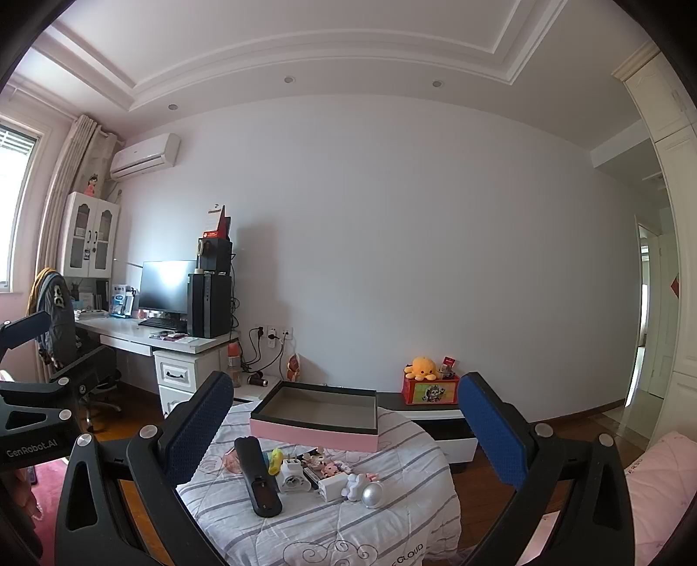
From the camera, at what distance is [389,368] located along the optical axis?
1.642 metres

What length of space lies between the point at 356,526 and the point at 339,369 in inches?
54.66

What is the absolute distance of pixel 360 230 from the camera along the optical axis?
65.18 inches

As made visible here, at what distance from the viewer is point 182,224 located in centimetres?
173.1

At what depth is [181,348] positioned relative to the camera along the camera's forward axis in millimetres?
1162

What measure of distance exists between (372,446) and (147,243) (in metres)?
2.227

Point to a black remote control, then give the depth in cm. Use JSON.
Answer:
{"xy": [257, 477], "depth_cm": 33.1}

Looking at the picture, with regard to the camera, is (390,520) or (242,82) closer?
(390,520)

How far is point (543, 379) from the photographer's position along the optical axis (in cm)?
158.2

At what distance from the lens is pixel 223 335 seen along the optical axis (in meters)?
1.526

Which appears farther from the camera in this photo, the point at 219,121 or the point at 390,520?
the point at 219,121

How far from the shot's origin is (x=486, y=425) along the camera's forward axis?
80 mm

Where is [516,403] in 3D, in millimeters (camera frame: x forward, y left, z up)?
(1595, -1296, -788)

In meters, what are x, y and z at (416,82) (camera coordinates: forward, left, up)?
(1.418, -0.530, 1.565)

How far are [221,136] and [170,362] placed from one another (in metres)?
1.739

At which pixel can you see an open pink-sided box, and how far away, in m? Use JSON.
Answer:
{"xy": [318, 416], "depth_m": 0.646}

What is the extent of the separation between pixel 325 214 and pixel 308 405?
1.278 m

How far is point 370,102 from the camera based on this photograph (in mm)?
1653
